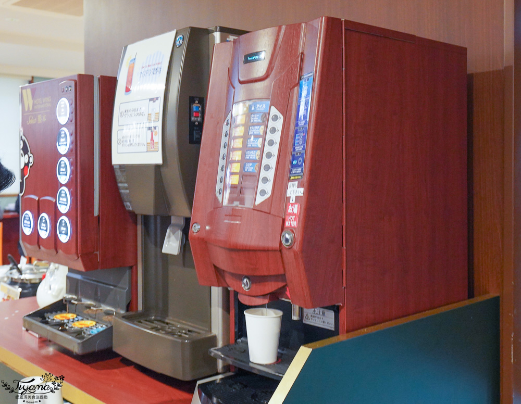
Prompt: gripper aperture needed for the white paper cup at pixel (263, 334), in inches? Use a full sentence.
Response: Width-wise, the white paper cup at pixel (263, 334) comes in at 2.3 in.

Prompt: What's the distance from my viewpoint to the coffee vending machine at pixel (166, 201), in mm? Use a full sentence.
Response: Looking through the camera, the coffee vending machine at pixel (166, 201) is about 1794 mm away.

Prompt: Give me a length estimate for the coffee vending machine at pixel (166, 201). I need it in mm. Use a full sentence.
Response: The overall length of the coffee vending machine at pixel (166, 201) works out to 727 mm.

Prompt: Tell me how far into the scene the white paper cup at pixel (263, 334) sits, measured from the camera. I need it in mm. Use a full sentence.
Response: From the viewpoint of this photo, the white paper cup at pixel (263, 334) is 1517 mm away.

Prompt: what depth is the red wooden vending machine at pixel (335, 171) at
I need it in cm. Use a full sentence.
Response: The depth of the red wooden vending machine at pixel (335, 171) is 140.8 cm.

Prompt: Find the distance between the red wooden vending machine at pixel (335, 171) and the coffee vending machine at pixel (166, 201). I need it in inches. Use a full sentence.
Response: The red wooden vending machine at pixel (335, 171) and the coffee vending machine at pixel (166, 201) are 20.0 in apart.

